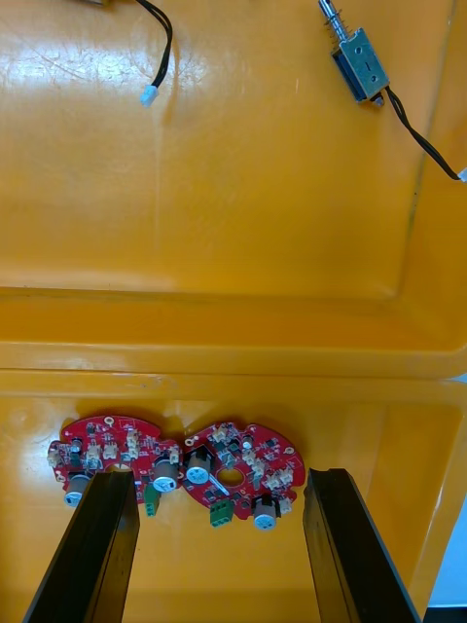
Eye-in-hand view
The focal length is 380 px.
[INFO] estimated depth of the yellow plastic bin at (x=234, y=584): 0.32 metres
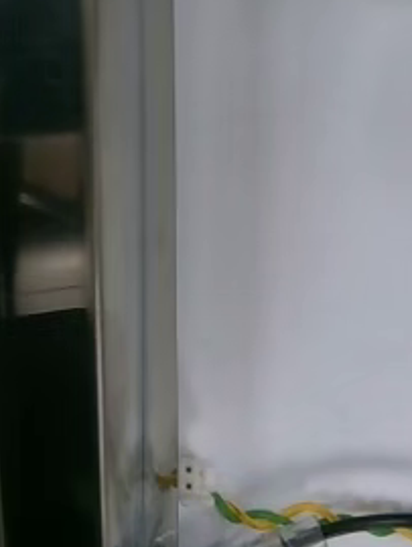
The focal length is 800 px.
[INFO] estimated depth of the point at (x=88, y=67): 0.07 metres
